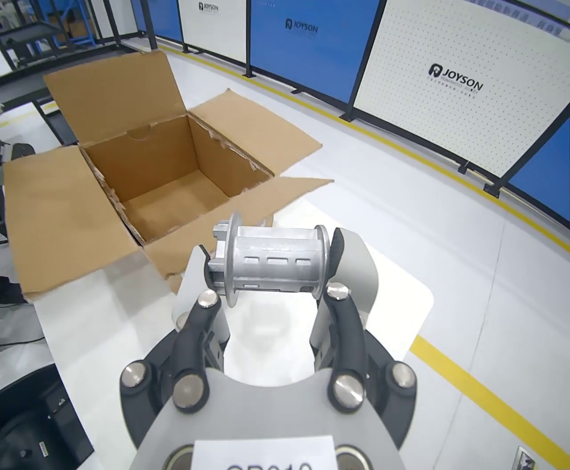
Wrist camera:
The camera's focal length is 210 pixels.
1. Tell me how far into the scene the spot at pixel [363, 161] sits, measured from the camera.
Looking through the camera, the spot at pixel [363, 161] is about 178.9 centimetres away.
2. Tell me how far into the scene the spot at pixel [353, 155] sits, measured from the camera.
Looking through the camera, the spot at pixel [353, 155] is about 183.6 centimetres away.
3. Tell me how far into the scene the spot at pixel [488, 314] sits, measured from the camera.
Looking through the camera, the spot at pixel [488, 314] is about 106.1 centimetres away.
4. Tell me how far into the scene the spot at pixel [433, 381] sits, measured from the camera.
Looking through the camera, the spot at pixel [433, 381] is about 86.6 centimetres away.
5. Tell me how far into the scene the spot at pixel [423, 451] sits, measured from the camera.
Looking through the camera, the spot at pixel [423, 451] is about 72.3 centimetres away.
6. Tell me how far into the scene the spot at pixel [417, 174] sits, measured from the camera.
Looking through the camera, the spot at pixel [417, 174] is about 174.4 centimetres away.
